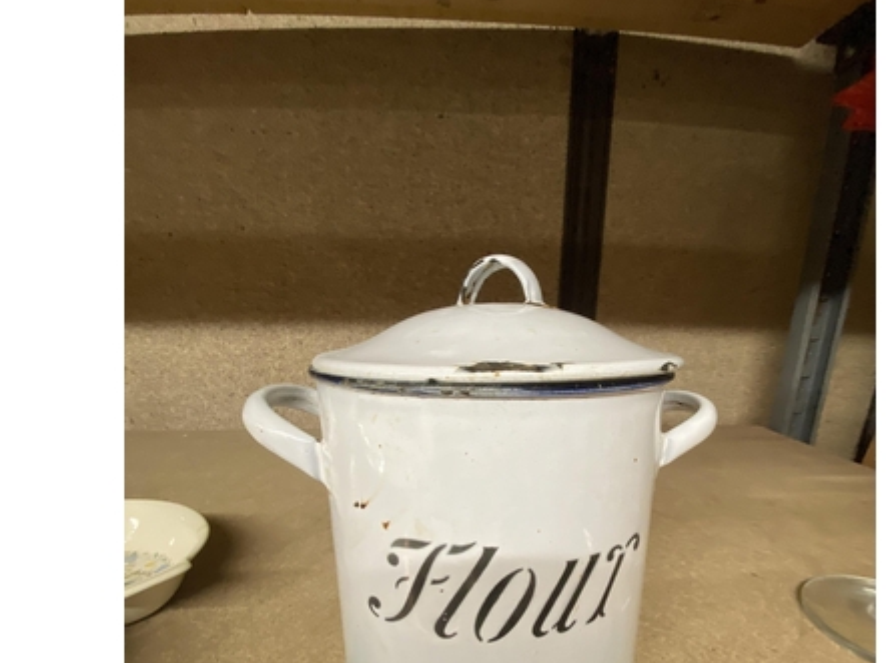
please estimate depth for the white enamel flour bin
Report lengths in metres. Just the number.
0.443
